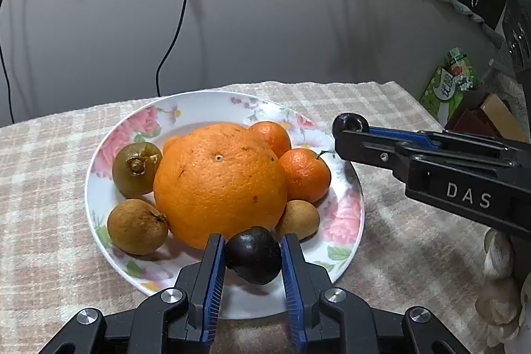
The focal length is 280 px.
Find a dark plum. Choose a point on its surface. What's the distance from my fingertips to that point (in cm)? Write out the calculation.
Where the fingertips would meet: pixel (253, 243), depth ≈ 13.1 cm
Dark plum: pixel (254, 255), depth ≈ 10.9 cm
Forward = object depth - fingertip depth = 10.9 - 13.1 = -2.2 cm
Right of the fingertips ≈ 0.1 cm
Down from the fingertips ≈ -0.1 cm
Distance = √(forward² + right² + down²) = √((-2.2)² + 0.1² + (-0.1)²) = 2.2 cm
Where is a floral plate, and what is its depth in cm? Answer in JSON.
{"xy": [185, 111], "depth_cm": 21.6}
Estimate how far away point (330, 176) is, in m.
0.18
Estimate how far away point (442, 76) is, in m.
0.62
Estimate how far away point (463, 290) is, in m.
0.17
